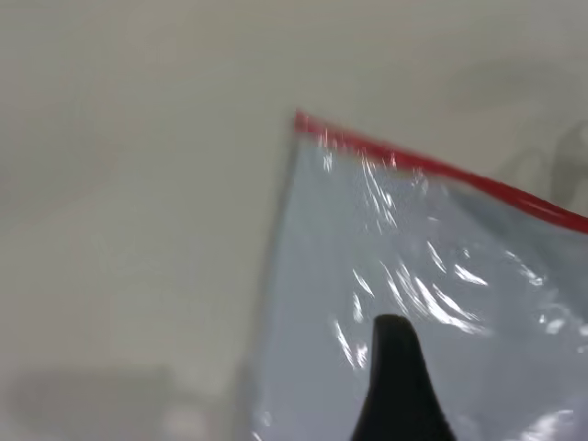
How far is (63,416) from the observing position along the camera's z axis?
339 millimetres

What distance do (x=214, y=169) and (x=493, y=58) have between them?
11.01 inches

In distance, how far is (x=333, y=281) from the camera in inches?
16.13

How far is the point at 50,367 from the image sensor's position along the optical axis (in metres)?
0.34

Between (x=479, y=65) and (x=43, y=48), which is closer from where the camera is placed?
(x=43, y=48)

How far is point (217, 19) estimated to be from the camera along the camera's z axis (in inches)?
17.03

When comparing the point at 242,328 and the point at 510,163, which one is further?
the point at 510,163

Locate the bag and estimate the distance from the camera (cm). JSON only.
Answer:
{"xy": [441, 275], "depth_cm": 42.6}

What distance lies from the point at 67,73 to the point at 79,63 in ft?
0.04

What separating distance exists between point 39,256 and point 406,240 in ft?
0.84

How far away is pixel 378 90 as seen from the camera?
18.22 inches

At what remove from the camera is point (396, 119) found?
1.511ft

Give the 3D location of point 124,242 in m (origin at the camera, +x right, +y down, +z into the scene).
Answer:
(-0.117, 0.010, 0.376)

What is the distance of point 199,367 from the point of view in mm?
367

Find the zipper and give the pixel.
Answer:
(433, 164)

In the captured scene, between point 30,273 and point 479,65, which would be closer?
point 30,273

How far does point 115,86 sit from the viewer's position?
0.40m

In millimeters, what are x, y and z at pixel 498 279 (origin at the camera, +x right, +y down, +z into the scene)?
(152, 40, 433)

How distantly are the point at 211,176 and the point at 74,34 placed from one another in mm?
139
